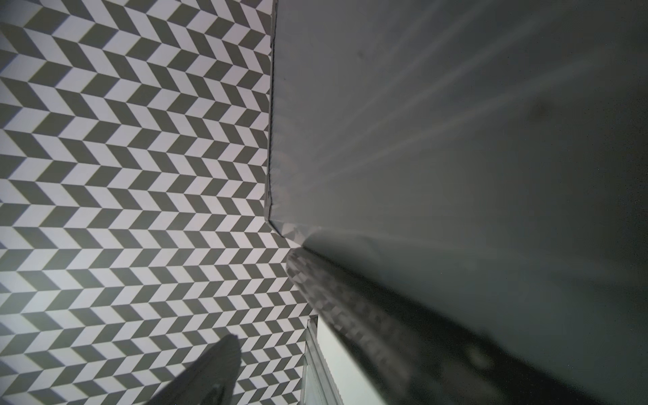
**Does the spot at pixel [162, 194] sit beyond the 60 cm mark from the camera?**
no

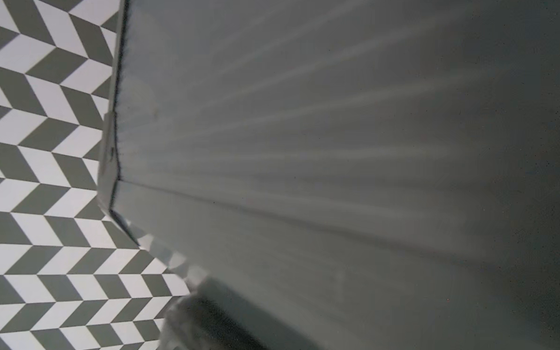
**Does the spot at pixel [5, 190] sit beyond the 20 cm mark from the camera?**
yes

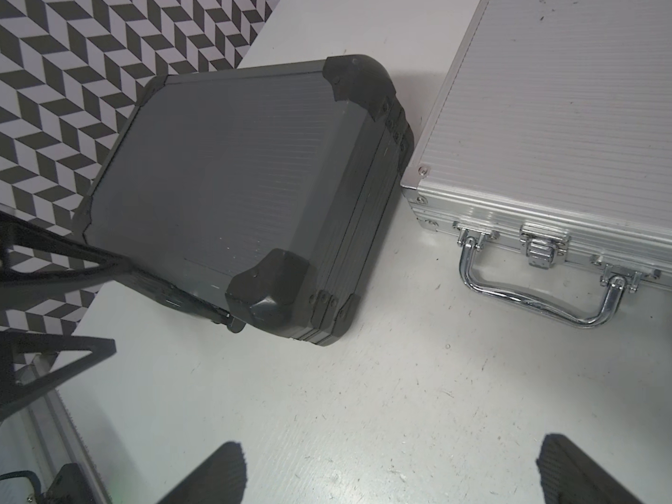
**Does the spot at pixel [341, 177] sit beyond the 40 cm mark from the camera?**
no

